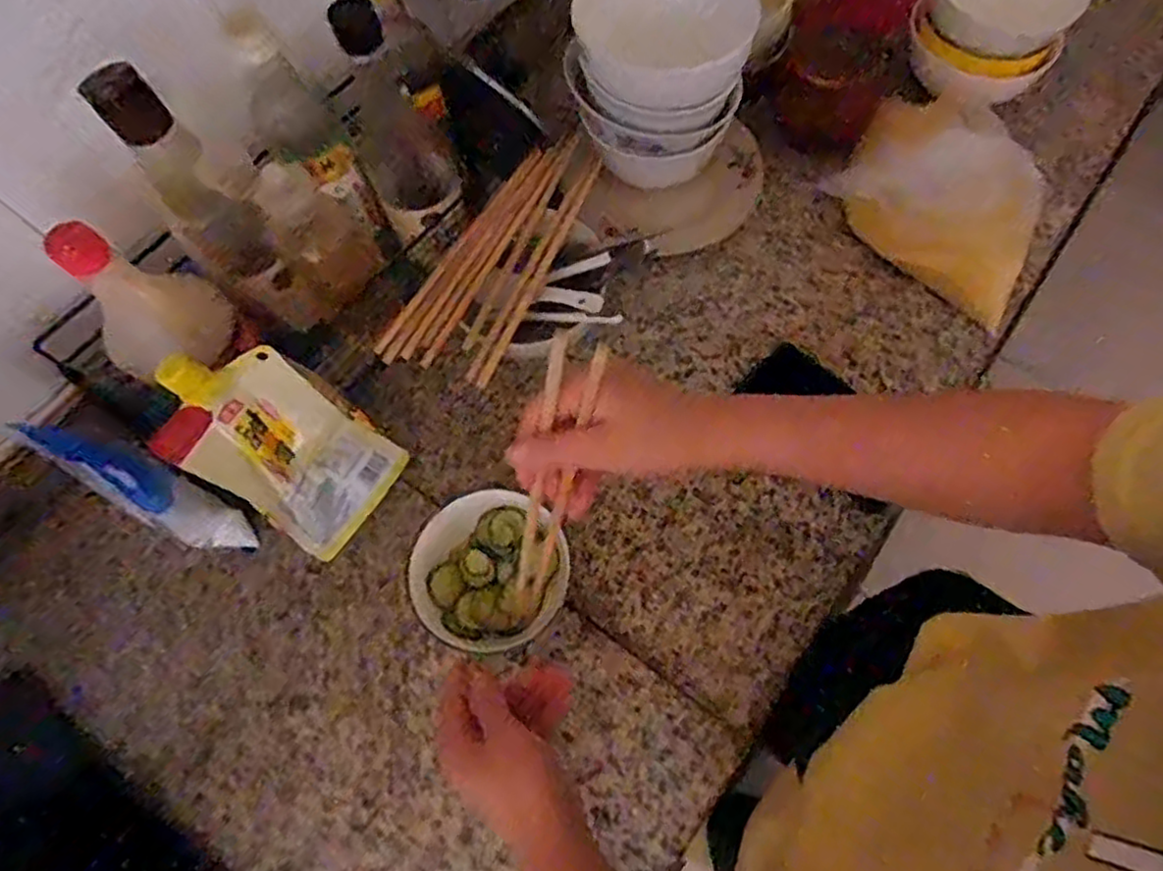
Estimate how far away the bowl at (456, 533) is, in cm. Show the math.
Edges: (493, 488), (492, 653)
Actual size ≈ 12.8 cm
Size in the image = √((493 − 492)² + (653 − 488)²) = 165 px
Focal length ≈ 700 px
Distance from the camera = focal length × actual size / size in the image = 700 × 12.8 / 165 = 54.3 cm
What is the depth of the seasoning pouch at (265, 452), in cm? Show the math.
Edges: (159, 365), (377, 508)
Actual size ≈ 19.4 cm
Size in the image = √((377 − 159)² + (508 − 365)²) = 261 px
Distance from the camera = focal length × actual size / size in the image = 700 × 19.4 / 261 = 52.0 cm
